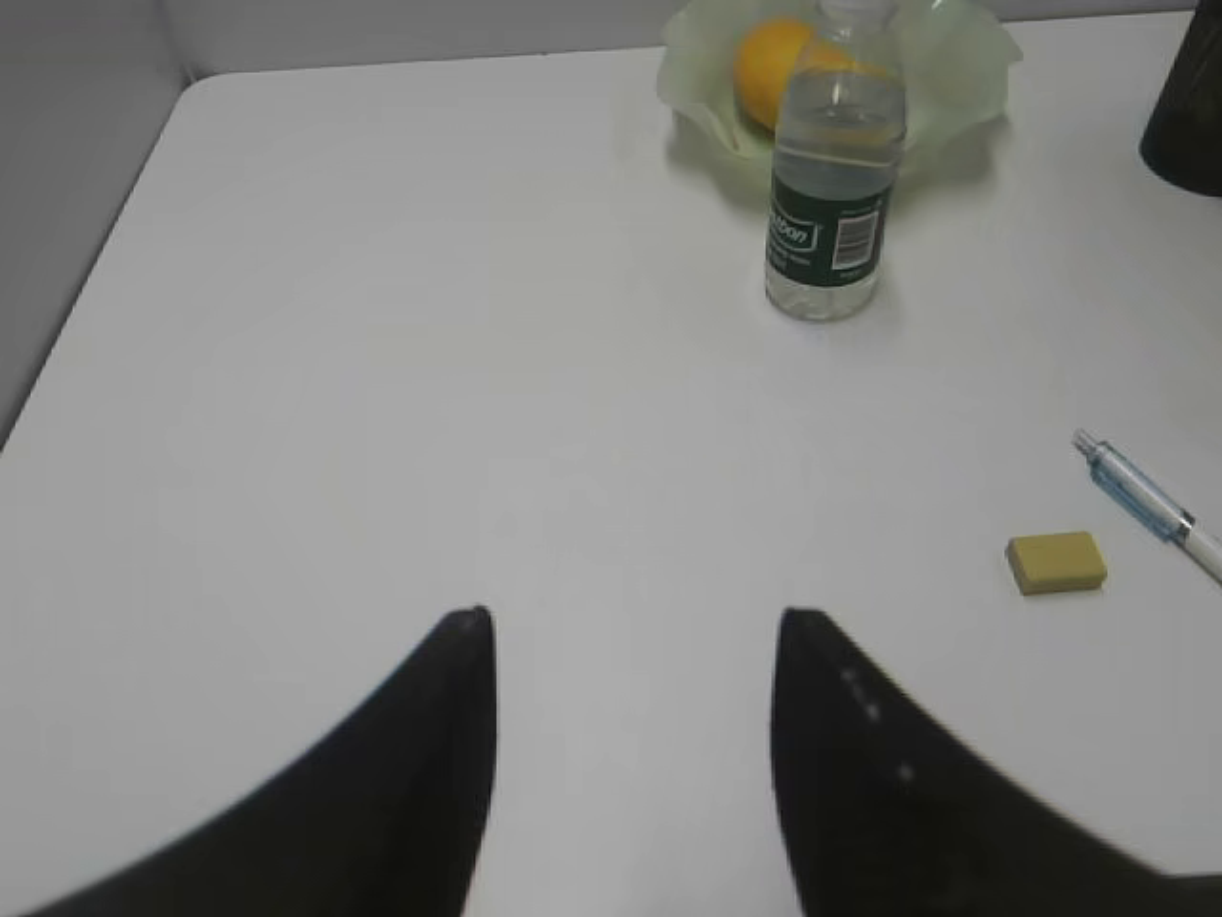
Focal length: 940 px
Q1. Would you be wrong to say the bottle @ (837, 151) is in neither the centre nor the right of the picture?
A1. yes

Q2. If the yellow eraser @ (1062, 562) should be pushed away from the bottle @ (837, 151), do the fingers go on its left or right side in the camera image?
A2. left

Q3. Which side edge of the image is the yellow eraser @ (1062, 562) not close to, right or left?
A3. left

